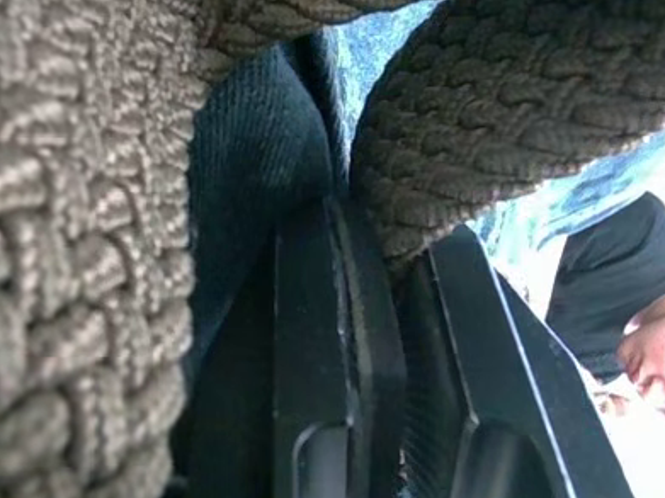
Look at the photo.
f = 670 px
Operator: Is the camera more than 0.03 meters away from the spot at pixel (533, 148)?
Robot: yes
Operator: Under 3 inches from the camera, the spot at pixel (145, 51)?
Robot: yes
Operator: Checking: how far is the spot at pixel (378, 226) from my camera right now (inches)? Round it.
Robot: 3 inches
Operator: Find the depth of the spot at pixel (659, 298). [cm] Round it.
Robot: 93 centimeters
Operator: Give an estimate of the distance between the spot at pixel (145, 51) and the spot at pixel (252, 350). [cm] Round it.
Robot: 3 centimeters
